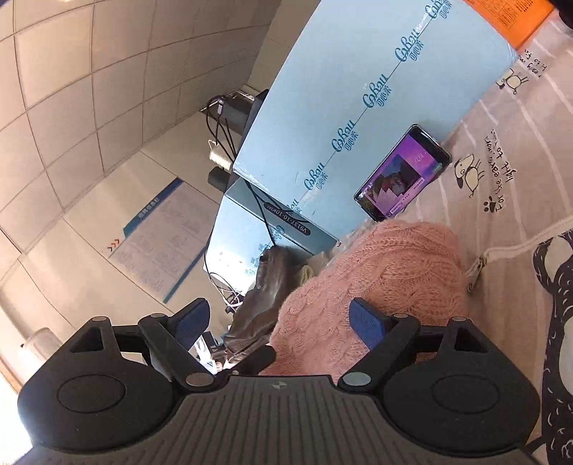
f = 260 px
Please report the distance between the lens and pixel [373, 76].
~305 millimetres
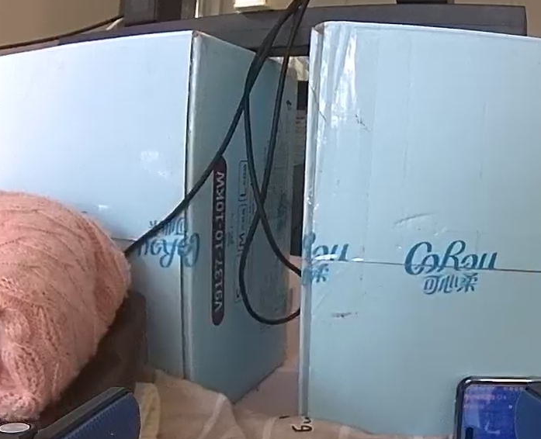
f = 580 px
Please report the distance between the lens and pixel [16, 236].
~287 millimetres
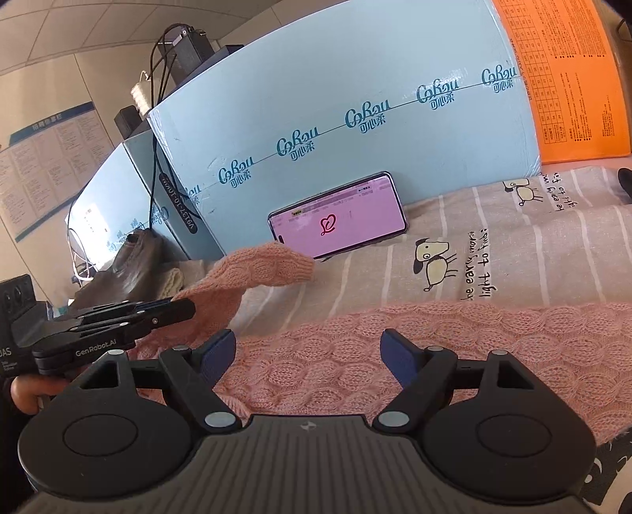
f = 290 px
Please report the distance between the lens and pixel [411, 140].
~301 millimetres
